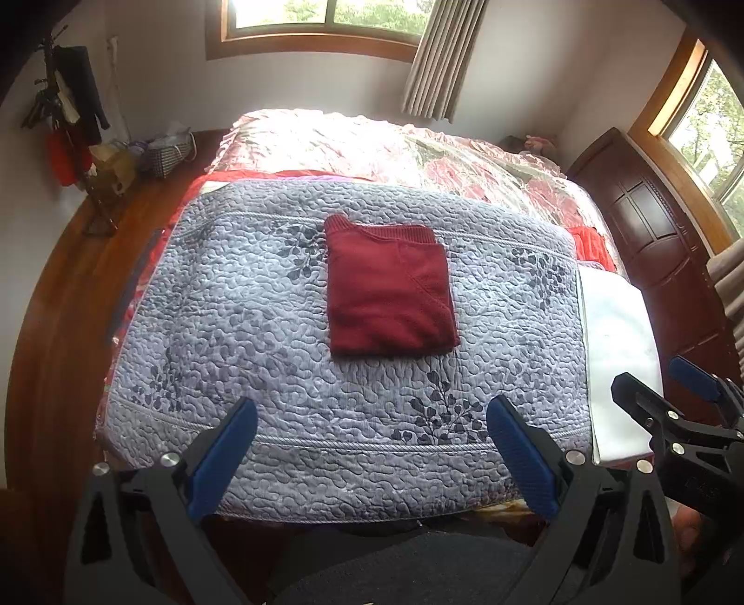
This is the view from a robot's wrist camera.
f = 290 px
### Quick check: width of the red knit garment located at (388,276) (cm)?
26

### How far back from the lens is the red knit garment located at (388,276) (cm)?
59

### The grey quilted bedspread — depth (cm)?
46

### I need the actual distance from the red knit garment located at (388,276) to the grey quilted bedspread located at (368,440), not the on-screen one. Report lengths in cm.
32

